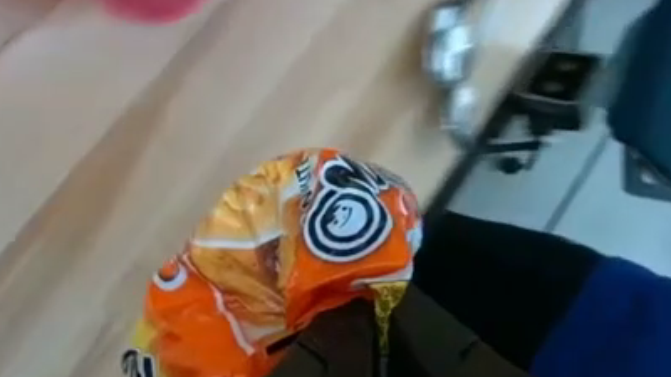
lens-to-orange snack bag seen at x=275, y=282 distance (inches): 4
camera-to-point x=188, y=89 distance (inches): 9
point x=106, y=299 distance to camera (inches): 9
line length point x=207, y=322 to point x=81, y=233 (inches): 5
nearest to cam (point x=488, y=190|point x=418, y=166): point x=418, y=166
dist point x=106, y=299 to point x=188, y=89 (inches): 4
